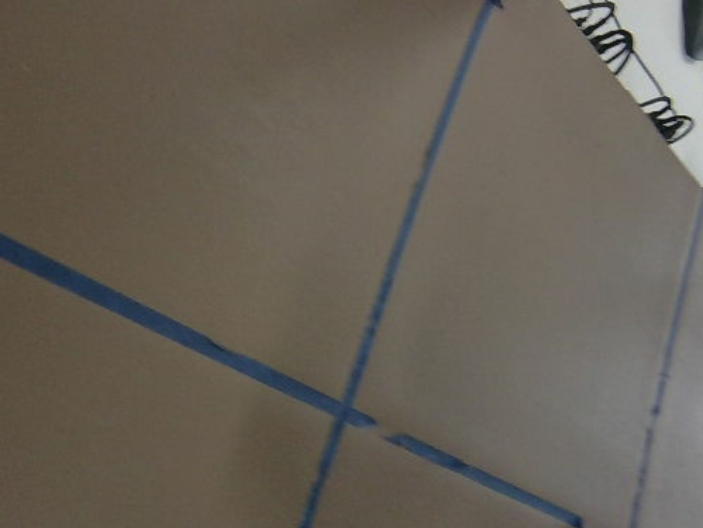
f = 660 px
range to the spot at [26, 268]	31.5 centimeters
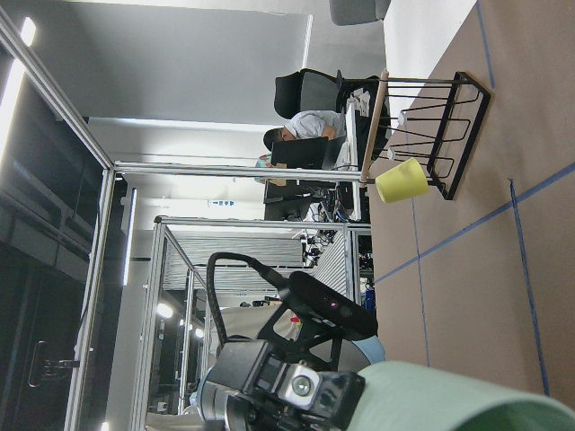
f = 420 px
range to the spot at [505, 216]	66.8 centimeters
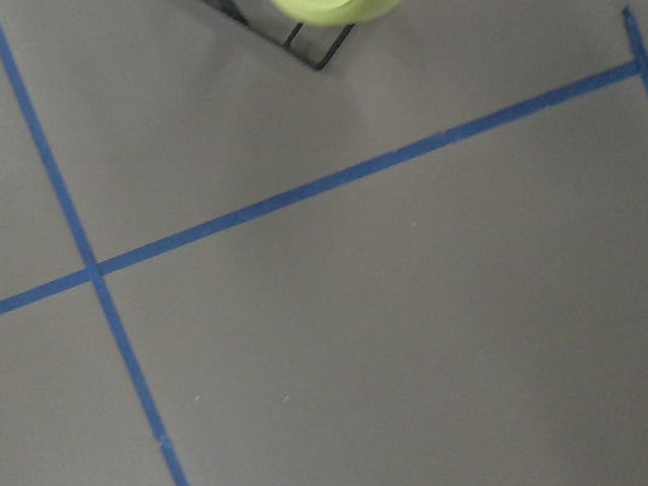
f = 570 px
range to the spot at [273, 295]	40.4 centimeters
